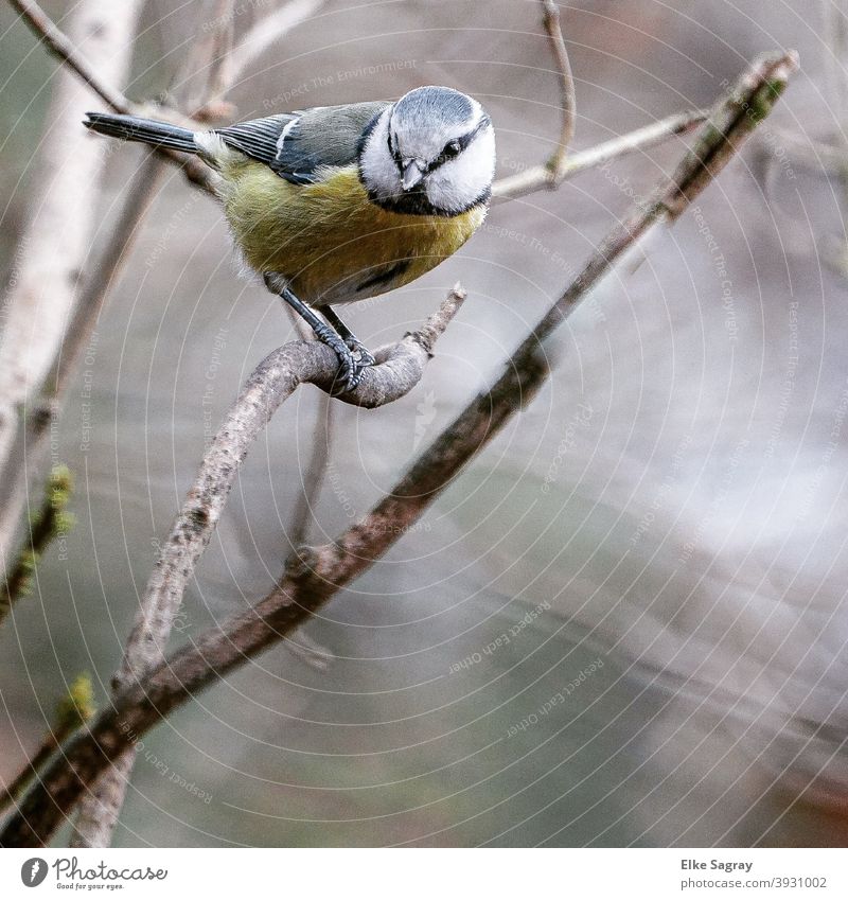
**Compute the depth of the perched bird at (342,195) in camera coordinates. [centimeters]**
Around 30.5 centimeters.

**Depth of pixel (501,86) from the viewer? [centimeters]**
Around 30.7 centimeters.

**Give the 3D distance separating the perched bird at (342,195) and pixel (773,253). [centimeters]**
Around 10.5 centimeters.

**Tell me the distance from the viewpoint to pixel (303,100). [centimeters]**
Around 31.0 centimeters.

